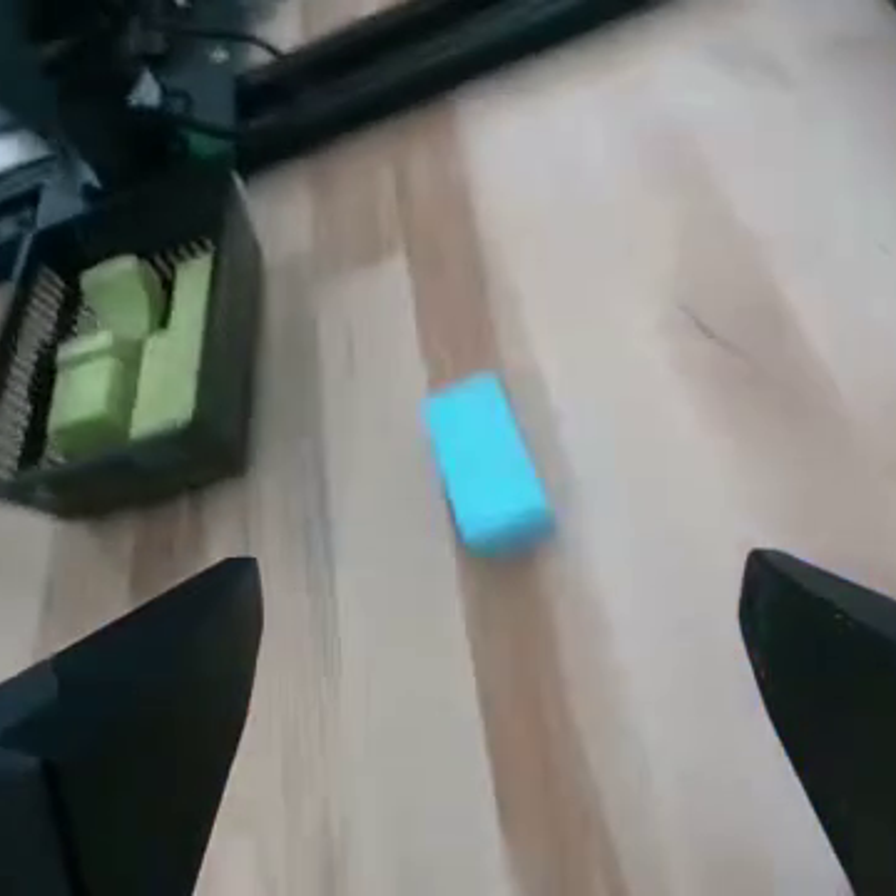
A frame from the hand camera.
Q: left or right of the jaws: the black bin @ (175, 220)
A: Left, I think.
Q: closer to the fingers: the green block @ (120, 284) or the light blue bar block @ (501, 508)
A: That would be the light blue bar block.
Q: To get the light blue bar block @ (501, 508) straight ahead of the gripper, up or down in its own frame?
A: The gripper should go down.
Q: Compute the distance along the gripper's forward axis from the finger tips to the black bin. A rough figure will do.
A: Around 306 millimeters forward.
